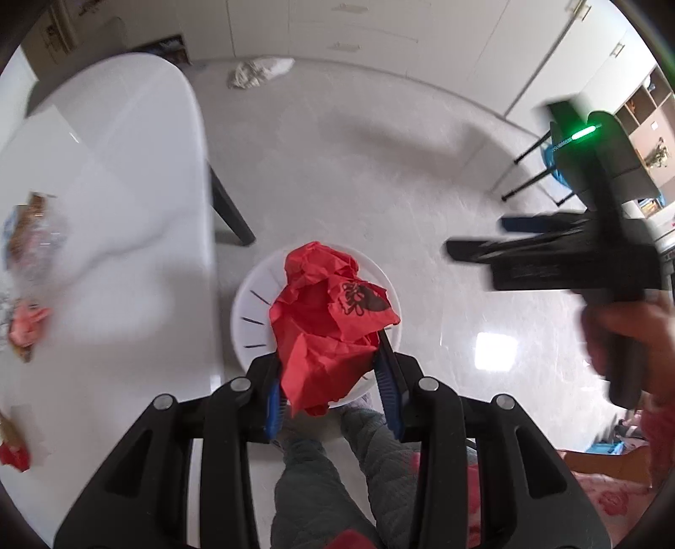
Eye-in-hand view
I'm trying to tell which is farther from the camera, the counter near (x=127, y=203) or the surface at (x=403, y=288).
Measured from the camera, the farther of the counter near (x=127, y=203) and the surface at (x=403, y=288) is the surface at (x=403, y=288).
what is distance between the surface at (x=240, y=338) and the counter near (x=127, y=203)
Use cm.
The distance of the surface at (x=240, y=338) from the counter near (x=127, y=203) is about 25.2 cm.
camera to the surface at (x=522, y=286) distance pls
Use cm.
The distance between the lens and the surface at (x=522, y=286) is 11.2 cm.
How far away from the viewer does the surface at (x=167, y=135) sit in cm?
Measured from the camera, the surface at (x=167, y=135) is 17.9 cm away.
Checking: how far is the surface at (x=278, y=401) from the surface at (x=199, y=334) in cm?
Between the surface at (x=278, y=401) and the surface at (x=199, y=334), the distance is 8.9 cm.
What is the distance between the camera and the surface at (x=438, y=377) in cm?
The estimated depth of the surface at (x=438, y=377) from the camera is 85.9 cm.
